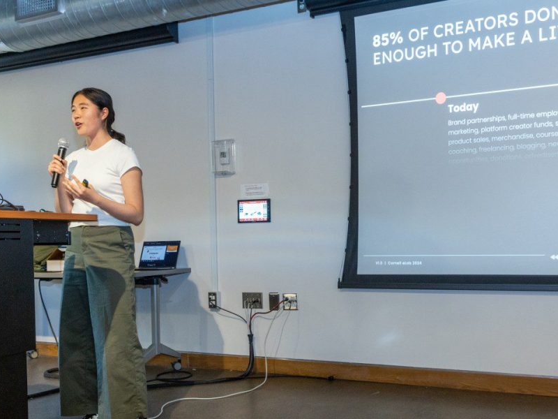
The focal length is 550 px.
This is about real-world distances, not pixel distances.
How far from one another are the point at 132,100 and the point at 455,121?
2.35 metres

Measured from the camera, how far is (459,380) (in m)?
3.09

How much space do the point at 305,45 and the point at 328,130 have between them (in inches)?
23.5

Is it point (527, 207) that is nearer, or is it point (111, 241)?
point (111, 241)

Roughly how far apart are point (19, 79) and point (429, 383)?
12.6ft

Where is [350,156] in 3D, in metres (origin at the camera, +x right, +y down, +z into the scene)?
(0.44, -0.33, 3.38)

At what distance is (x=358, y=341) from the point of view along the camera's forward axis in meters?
3.35

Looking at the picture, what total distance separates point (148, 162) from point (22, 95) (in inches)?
52.3

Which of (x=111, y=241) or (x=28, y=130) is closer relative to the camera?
(x=111, y=241)

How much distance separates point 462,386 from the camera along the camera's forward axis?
308 cm

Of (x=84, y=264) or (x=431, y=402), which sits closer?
(x=84, y=264)

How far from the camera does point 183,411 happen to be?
2.84 meters

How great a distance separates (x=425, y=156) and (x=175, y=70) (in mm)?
1912

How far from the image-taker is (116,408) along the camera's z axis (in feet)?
7.44

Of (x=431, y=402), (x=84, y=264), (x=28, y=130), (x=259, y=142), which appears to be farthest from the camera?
(x=28, y=130)

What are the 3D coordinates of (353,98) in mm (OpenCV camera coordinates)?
(461, -689, 3372)

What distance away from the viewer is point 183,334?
12.7 ft

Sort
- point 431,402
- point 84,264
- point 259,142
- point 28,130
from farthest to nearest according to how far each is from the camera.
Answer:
1. point 28,130
2. point 259,142
3. point 431,402
4. point 84,264

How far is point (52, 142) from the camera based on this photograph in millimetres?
4371

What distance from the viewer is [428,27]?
10.5ft

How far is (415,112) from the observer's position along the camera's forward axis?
10.6 feet

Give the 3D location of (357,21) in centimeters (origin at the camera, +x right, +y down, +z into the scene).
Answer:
(49, -117, 340)

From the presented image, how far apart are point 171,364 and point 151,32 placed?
2.35 m
